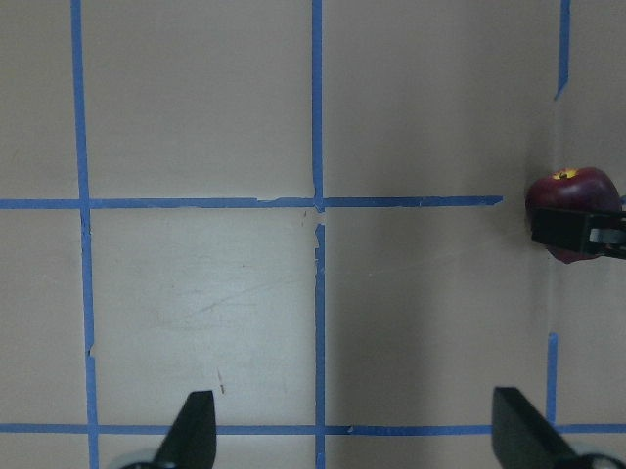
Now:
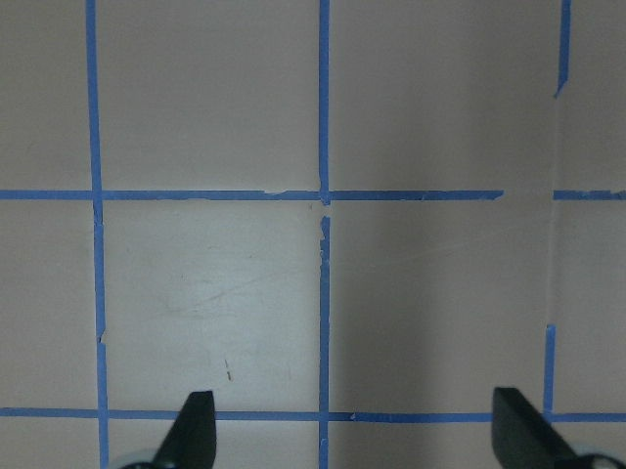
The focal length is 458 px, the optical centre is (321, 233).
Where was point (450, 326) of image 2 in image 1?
[449, 336]
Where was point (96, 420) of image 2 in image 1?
[86, 436]
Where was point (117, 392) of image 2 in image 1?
[107, 406]
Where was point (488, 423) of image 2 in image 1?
[488, 434]
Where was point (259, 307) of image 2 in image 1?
[253, 318]
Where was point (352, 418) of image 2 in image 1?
[349, 432]
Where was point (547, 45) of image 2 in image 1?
[546, 46]
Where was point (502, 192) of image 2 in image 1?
[501, 198]
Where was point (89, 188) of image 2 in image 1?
[76, 196]
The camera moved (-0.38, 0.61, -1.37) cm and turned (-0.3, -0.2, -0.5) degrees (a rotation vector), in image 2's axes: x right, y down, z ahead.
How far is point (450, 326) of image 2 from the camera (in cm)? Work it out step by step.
Same point in image 1: (449, 336)
Lens distortion: small
With the camera's turn undone = (449, 336) rotated by (0.3, 0.2, 0.5) degrees = (450, 335)
Shift in y = 335 - 326 = 9 px, too small to triangulate
Estimated depth ~ 49.0 cm
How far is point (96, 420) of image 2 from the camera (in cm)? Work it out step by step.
Same point in image 1: (86, 436)
Lens distortion: small
With the camera's turn undone = (86, 436) rotated by (0.3, 0.2, 0.5) degrees = (87, 431)
Shift in y = 431 - 420 = 11 px
Pixels from centre = 431 - 233 = 198 px
Depth = (focal length * move down - pixels from centre * move ahead) / shift = (458 * 0.61 - 198 * (-1.37)) / 11 = (279.38 - (-271.26)) / 11 = 550.64 / 11 = 50.1 cm
